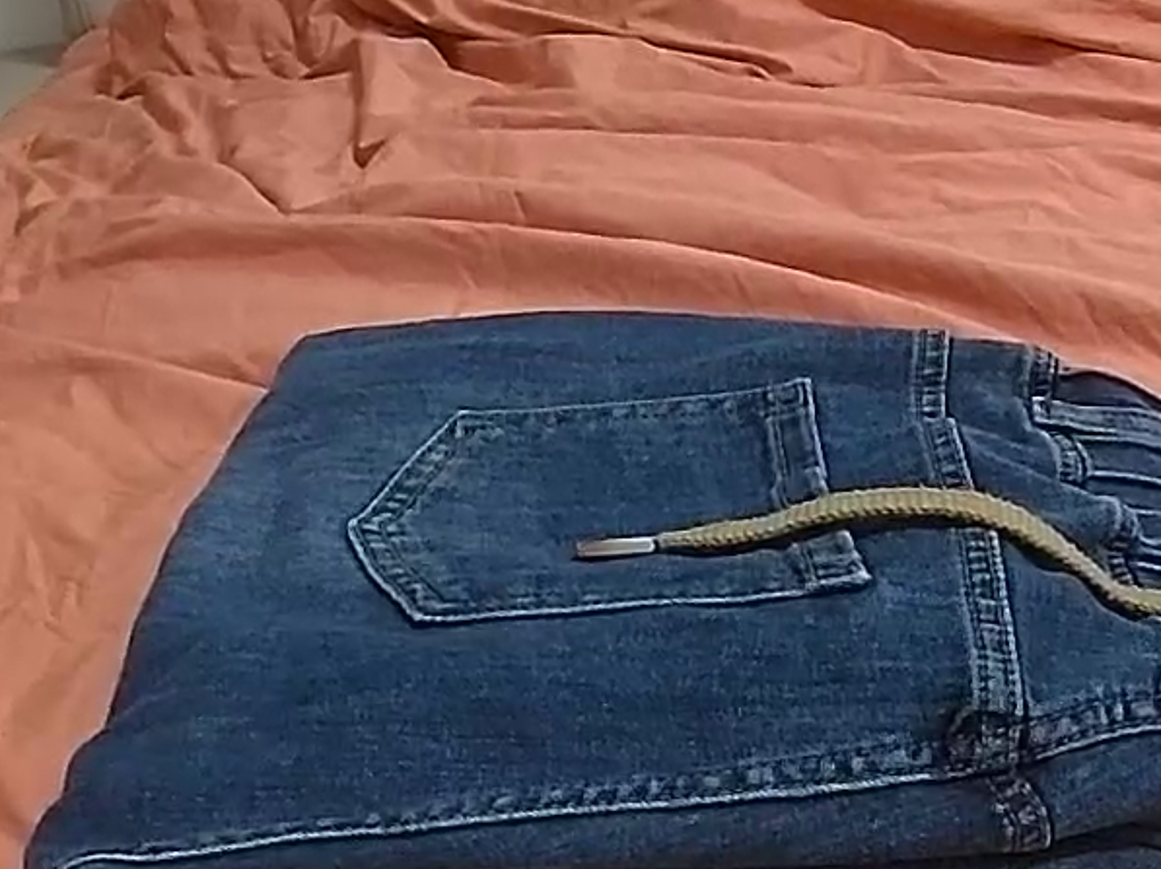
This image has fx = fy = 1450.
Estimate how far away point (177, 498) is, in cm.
45.9
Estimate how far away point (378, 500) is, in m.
0.418
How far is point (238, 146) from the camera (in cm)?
80.2
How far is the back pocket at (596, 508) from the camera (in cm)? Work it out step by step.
Real size ≈ 13.7 cm
Edge pixels: (348, 532), (826, 486)
Apparent size = √((826 − 348)² + (532 − 486)²) = 480 px
Distance = focal length × real size / apparent size = 1450 × 13.7 / 480 = 41.4 cm
